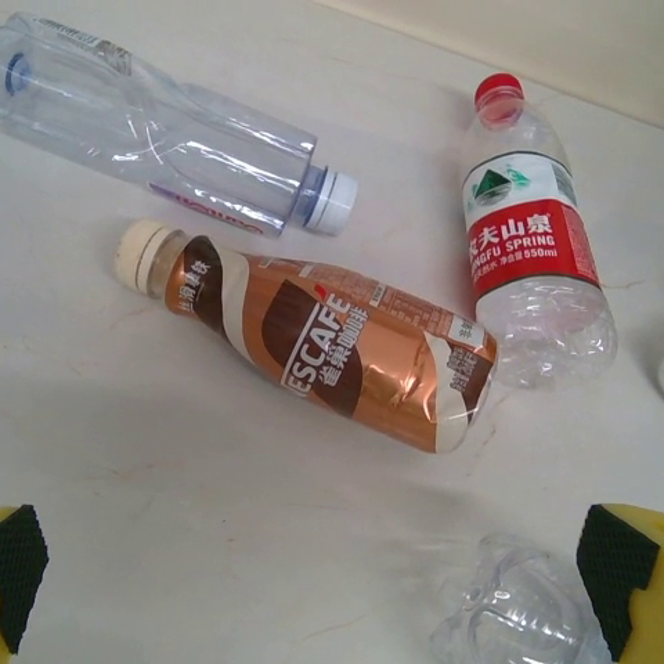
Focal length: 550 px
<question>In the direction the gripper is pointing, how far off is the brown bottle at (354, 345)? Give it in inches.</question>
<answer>4.6 inches</answer>
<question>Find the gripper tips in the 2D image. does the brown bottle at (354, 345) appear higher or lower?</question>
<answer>higher</answer>
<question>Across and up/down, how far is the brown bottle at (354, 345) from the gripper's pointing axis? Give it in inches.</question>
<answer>right 0.8 inches; down 0.9 inches</answer>
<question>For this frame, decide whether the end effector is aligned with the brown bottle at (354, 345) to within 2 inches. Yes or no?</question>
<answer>yes</answer>
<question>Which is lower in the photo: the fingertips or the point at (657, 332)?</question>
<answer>the fingertips</answer>
